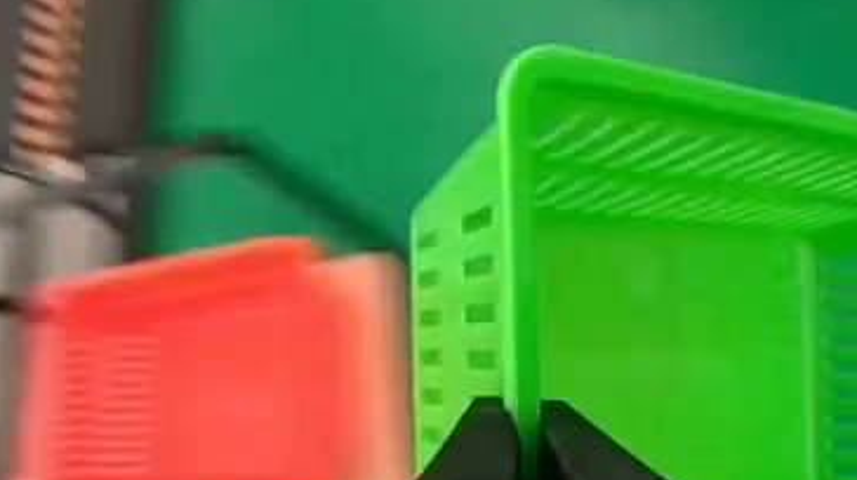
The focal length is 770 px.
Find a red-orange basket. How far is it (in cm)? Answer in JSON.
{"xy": [187, 391], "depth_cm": 38.6}
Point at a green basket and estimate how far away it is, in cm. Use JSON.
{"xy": [731, 262], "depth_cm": 19.4}
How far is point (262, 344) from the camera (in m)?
0.379
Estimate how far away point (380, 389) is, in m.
0.363
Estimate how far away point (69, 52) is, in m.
0.545
